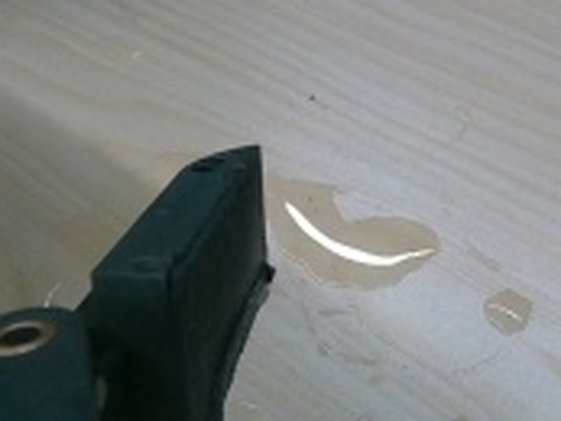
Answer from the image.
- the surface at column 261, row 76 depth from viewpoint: 26.0 centimeters
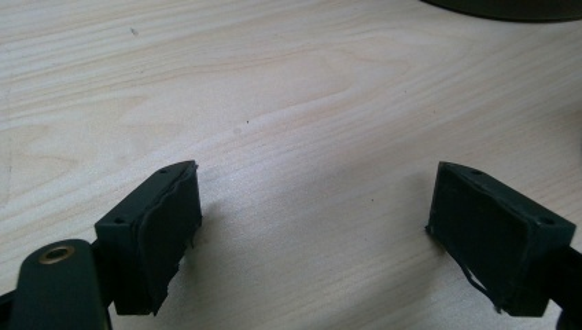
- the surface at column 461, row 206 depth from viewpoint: 7.9 centimeters
